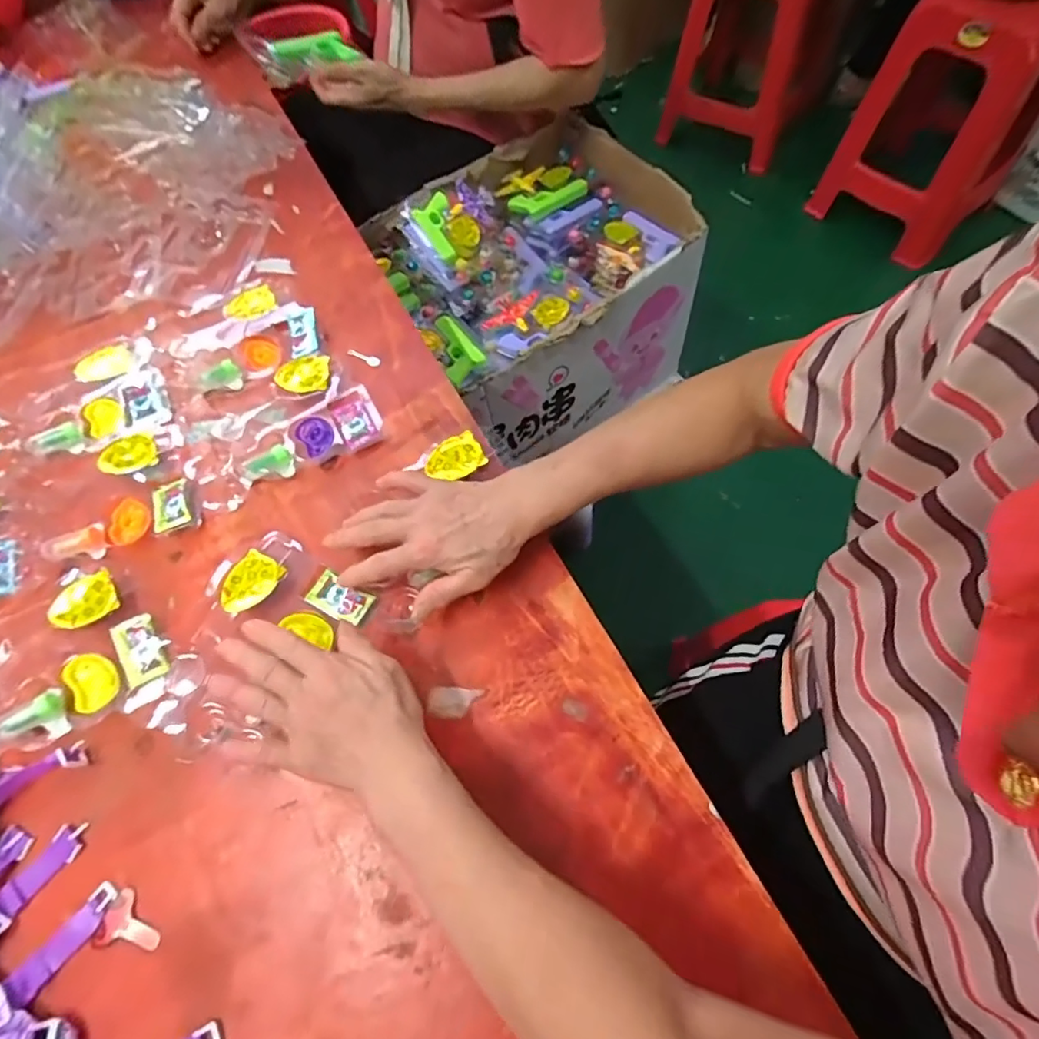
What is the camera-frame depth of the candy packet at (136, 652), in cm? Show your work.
Edge pixels: (129, 618), (154, 680)
True size parallel to the image plane ≈ 5.4 cm
Size in pixels = √((154 - 129)² + (680 - 618)²) = 67 px
Focal length ≈ 550 px
Depth = focal length × true size / size in pixels = 550 × 5.4 / 67 = 44.3 cm
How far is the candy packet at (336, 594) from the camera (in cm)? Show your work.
Edge pixels: (312, 585), (366, 616)
True size parallel to the image plane ≈ 5.1 cm
Size in pixels = √((366 - 312)² + (616 - 585)²) = 62 px
Depth = focal length × true size / size in pixels = 550 × 5.1 / 62 = 45.2 cm
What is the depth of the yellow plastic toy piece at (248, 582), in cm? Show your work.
Edge pixels: (270, 556), (229, 614)
True size parallel to the image plane ≈ 5.9 cm
Size in pixels = √((270 - 229)² + (614 - 556)²) = 71 px
Depth = focal length × true size / size in pixels = 550 × 5.9 / 71 = 45.7 cm
